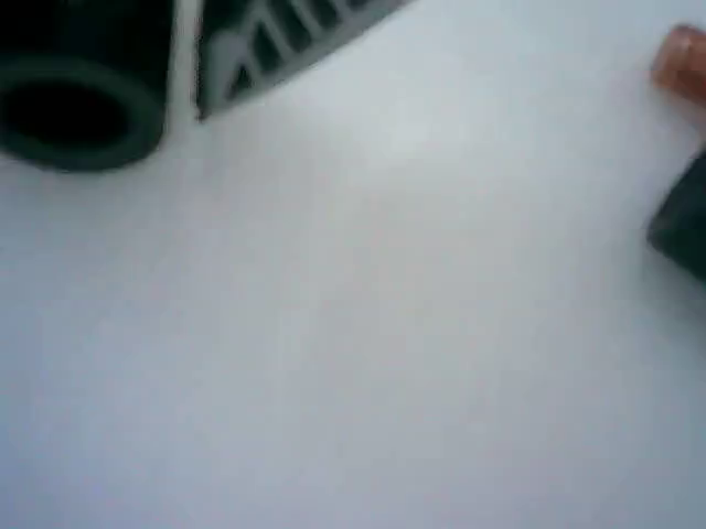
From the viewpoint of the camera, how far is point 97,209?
0.144 m

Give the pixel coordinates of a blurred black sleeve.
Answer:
(77, 106)

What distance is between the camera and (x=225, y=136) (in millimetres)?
133

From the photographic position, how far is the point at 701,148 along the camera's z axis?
128mm
